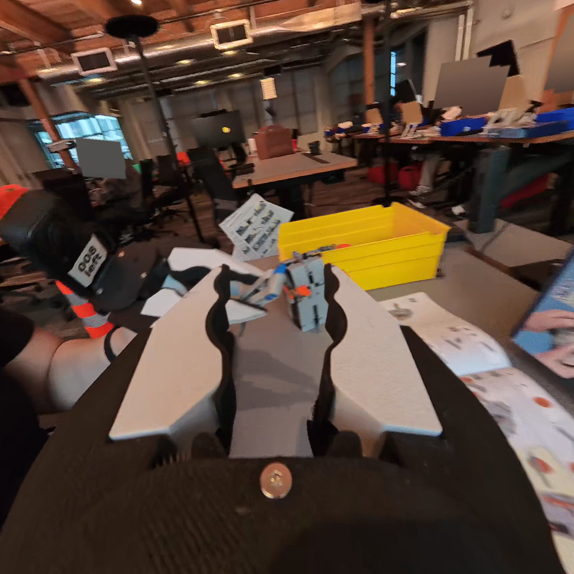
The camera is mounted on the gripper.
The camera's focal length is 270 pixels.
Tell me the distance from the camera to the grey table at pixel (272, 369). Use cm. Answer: 39 centimetres.
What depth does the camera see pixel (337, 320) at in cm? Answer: 10 centimetres.
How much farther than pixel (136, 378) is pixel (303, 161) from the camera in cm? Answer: 194 centimetres.
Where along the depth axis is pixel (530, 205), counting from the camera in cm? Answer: 267 centimetres.
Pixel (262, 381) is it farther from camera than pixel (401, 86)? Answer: No.
